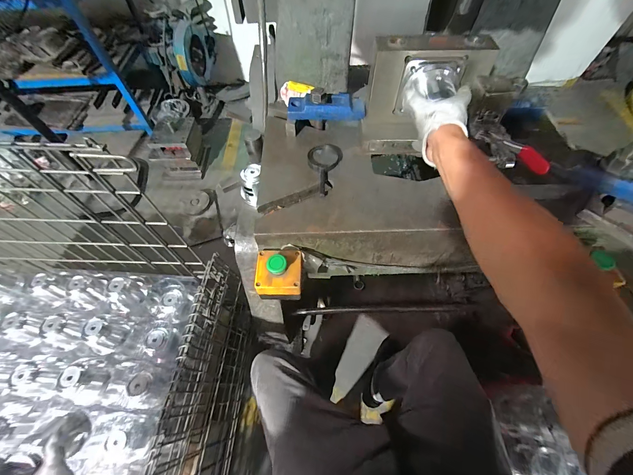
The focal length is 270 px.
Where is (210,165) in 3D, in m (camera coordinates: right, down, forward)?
(-0.615, -0.416, 1.553)

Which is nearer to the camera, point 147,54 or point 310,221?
point 310,221

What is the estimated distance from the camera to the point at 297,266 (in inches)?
18.29

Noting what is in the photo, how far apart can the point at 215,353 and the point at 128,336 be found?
297mm

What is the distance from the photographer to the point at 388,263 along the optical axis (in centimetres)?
56.8

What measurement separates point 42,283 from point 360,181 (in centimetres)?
86.5

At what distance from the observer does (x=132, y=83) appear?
1474 mm

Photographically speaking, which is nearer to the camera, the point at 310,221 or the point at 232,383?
the point at 310,221

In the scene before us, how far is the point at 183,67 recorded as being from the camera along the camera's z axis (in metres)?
1.331

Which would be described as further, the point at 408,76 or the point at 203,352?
the point at 203,352

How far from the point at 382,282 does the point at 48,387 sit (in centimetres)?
105.1

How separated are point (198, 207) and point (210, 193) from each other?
0.102m

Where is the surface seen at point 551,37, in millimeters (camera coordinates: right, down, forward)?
(1405, -1194, 1599)

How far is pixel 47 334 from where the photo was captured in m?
0.630

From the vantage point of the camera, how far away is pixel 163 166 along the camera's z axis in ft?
4.818

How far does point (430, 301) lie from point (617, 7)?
1.854m

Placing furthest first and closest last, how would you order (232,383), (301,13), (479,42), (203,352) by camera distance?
1. (232,383)
2. (203,352)
3. (301,13)
4. (479,42)

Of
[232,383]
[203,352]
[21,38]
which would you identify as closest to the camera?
[203,352]

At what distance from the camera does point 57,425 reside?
0.462 m

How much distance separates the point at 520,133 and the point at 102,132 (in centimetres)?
198.1

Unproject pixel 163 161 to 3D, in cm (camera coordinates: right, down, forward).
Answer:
(-81.7, -40.3, 142.7)

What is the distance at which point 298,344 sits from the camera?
3.521 ft

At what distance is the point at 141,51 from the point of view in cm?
143.9
